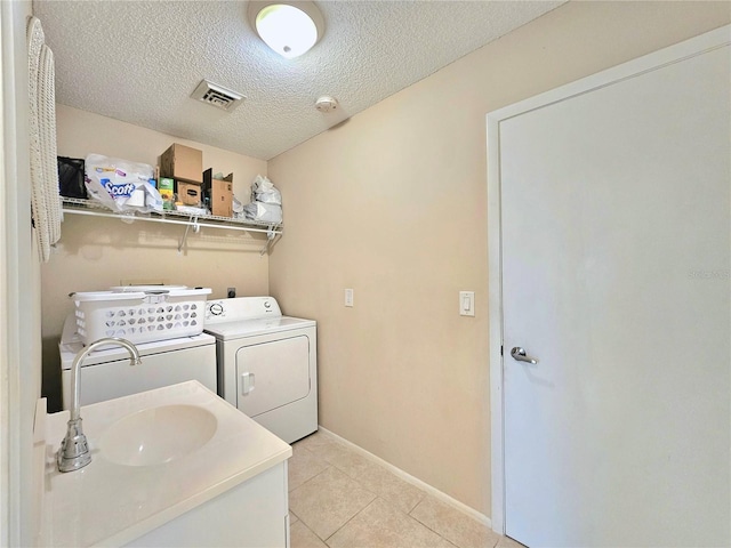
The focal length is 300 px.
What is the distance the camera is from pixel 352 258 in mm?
2152

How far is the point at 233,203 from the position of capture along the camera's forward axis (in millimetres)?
2490

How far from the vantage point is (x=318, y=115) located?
213 cm

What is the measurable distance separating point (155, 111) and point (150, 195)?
1.97 ft

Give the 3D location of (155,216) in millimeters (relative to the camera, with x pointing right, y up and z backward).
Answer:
(-1509, 415, -2168)

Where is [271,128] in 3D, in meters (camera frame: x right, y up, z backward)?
(-0.72, 1.11, -2.29)

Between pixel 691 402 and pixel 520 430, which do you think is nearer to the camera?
pixel 691 402

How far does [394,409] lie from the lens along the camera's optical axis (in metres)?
1.92

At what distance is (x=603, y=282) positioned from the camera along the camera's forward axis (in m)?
1.19

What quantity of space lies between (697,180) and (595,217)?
0.94 ft

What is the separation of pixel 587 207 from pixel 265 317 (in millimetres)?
2338

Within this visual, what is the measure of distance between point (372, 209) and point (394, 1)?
1.04 meters

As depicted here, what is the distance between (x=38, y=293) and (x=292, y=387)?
150 cm

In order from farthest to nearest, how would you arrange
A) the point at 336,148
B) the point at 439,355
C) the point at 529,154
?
1. the point at 336,148
2. the point at 439,355
3. the point at 529,154

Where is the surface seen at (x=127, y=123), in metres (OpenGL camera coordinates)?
(-1.72, 1.09, -2.18)

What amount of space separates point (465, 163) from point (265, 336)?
167 centimetres

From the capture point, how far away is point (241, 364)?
199 cm

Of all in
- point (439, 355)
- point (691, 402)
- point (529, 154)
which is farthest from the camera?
point (439, 355)

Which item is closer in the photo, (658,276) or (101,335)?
(658,276)

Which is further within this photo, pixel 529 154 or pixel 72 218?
pixel 72 218

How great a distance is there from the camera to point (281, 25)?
129 centimetres

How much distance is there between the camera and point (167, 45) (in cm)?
145

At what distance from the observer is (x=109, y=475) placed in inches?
32.7
